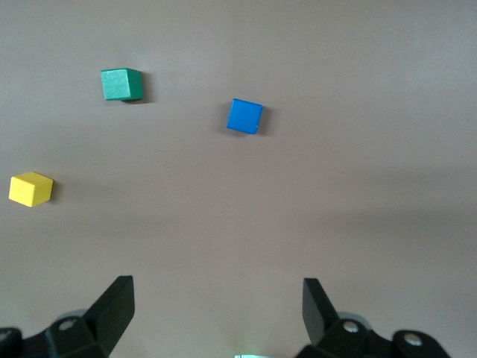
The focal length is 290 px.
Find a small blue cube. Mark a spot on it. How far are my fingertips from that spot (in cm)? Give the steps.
Where the fingertips would meet: pixel (221, 285), depth ~ 16.4 cm
Small blue cube: pixel (244, 117), depth ~ 47.6 cm
Forward = object depth - fingertip depth = 47.6 - 16.4 = 31.2 cm
Right of the fingertips ~ 1.7 cm
Down from the fingertips ~ -16.3 cm
Total distance = sqrt(forward**2 + right**2 + down**2) = sqrt(31.2**2 + 1.7**2 + (-16.3)**2) = 35.2 cm
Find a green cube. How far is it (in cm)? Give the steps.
Position in the image: (121, 82)
Edges: (102, 85), (142, 82)
Size in pixels = sqrt((142 - 102)**2 + (85 - 82)**2) = 40 px
Physical size ~ 6.6 cm
Depth = focal length * physical size / size in pixels = 290 * 6.6 / 40 = 47.9 cm
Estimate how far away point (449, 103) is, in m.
0.479
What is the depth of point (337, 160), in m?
0.524
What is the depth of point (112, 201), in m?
0.598
